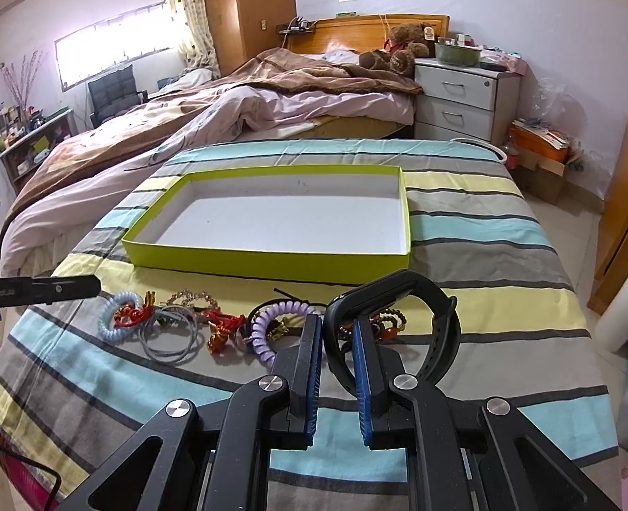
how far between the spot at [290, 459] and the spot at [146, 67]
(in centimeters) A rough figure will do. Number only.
319
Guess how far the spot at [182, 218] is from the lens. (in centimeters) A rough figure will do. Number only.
35
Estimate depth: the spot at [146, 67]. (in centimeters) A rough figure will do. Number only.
215
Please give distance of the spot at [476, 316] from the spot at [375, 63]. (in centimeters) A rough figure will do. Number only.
144
